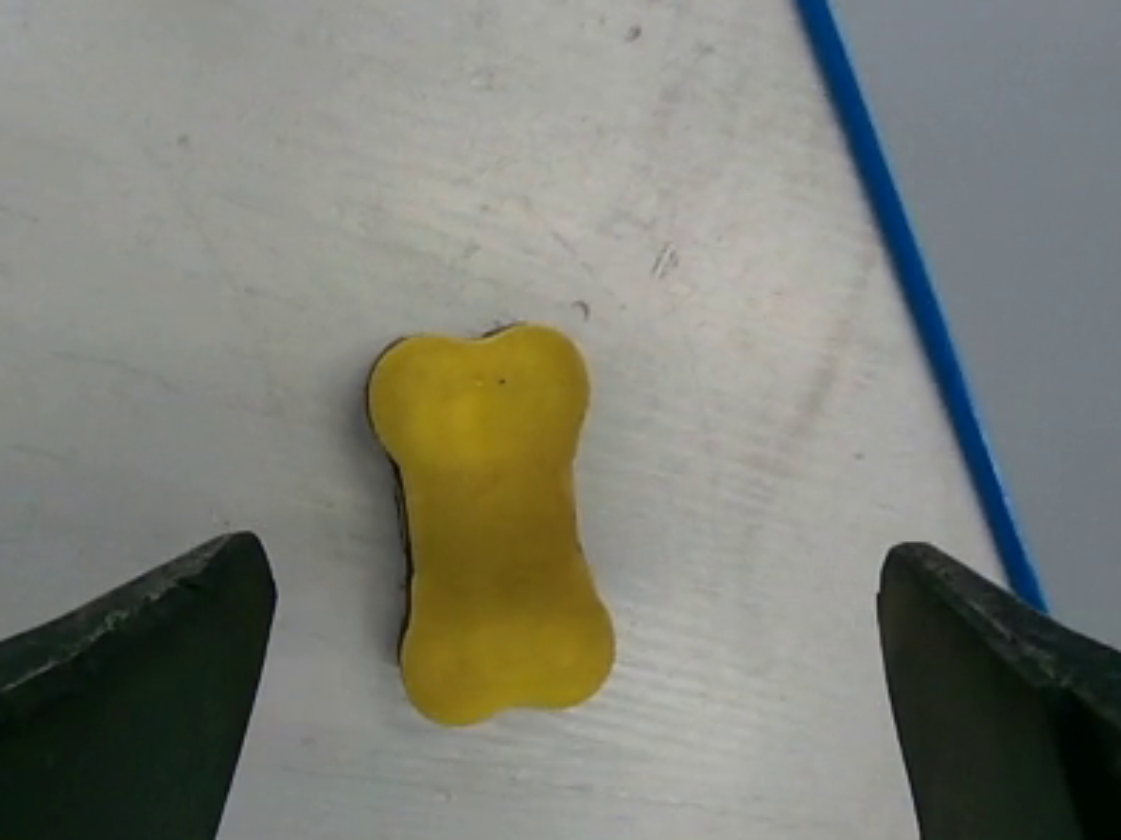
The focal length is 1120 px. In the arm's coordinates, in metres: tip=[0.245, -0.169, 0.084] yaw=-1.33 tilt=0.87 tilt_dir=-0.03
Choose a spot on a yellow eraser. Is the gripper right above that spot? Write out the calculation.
Yellow eraser: at (475, 415)
Going straight down, the gripper lands at: (491, 515)
Error right in the picture ≈ -0.003 m
Error up in the picture ≈ 0.018 m
Picture right, in the arm's axes = (cos(yaw), sin(yaw)) = (cos(-1.33), sin(-1.33)) = (0.238, -0.971)
Picture up, in the arm's axes = (-sin(yaw), cos(yaw)) = (0.971, 0.238)
Move = error right × picture right + error up × picture up = -0.003 × (0.238, -0.971) + 0.018 × (0.971, 0.238) = (0.017, 0.007) m
Target = tip + move = (0.245, -0.169) + (0.017, 0.007) = (0.262, -0.162) m
Length of the move = √(0.017² + 0.007²) = 0.018 m
Lined up (within 0.02 m)? 0.018 < 0.02, so yes
